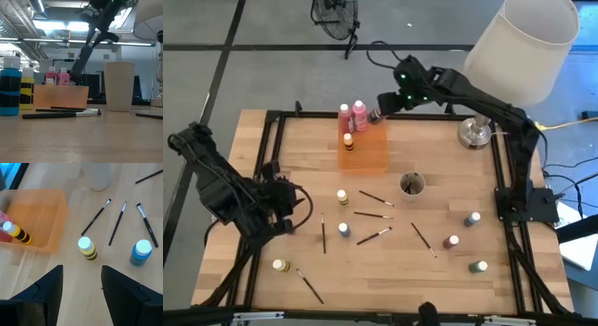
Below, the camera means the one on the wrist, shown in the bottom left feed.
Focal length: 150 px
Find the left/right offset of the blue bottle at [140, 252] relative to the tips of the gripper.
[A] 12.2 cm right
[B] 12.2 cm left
[A] 12.2 cm right

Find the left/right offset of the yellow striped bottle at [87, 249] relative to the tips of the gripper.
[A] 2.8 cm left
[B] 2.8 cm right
[B] 2.8 cm right

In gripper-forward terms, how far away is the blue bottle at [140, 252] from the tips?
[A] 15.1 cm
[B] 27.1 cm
[A] 15.1 cm

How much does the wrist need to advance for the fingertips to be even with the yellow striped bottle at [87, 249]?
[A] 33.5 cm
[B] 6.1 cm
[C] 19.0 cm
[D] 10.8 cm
[C] 19.0 cm

